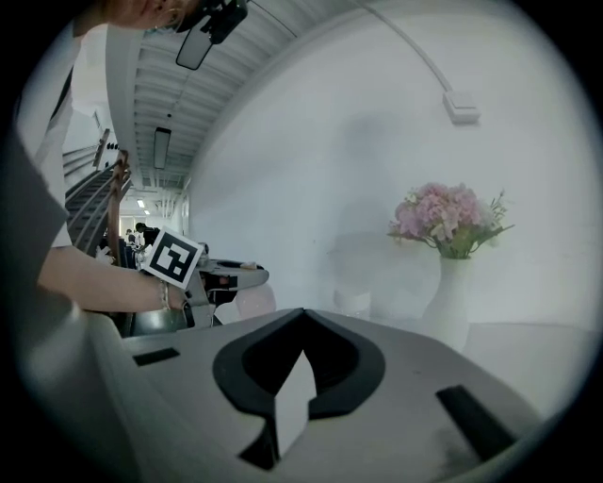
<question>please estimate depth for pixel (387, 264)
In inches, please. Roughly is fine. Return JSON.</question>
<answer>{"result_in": 14}</answer>
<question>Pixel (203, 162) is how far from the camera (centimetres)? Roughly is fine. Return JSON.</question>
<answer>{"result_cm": 159}</answer>
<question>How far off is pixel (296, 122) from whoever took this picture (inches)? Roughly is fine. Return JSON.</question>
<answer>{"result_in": 22}</answer>
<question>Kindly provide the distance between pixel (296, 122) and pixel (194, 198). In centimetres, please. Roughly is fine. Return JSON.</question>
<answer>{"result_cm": 204}</answer>
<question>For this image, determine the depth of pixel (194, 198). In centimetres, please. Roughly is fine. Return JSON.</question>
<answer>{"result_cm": 180}</answer>
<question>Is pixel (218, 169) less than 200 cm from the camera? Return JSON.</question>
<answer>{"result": true}</answer>
